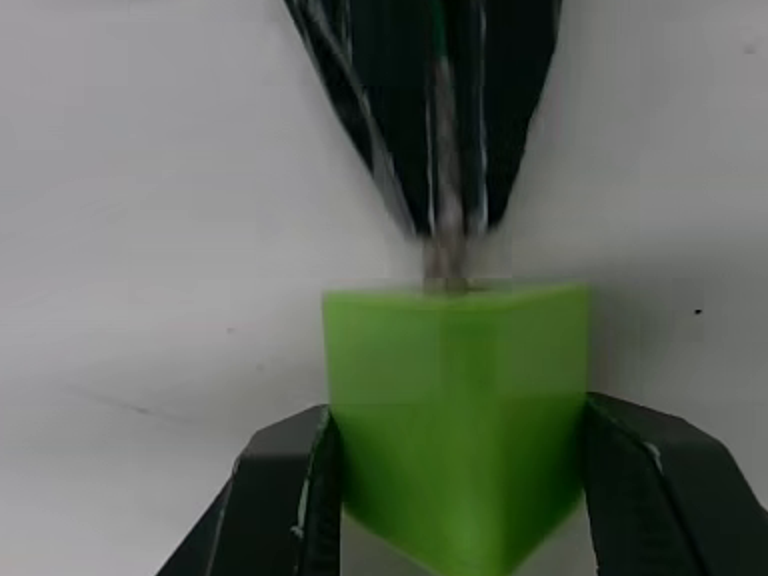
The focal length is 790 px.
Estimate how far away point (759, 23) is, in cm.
9.9
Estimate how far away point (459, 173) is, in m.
0.093
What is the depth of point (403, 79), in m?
0.085
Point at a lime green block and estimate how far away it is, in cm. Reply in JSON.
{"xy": [457, 389], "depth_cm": 7.9}
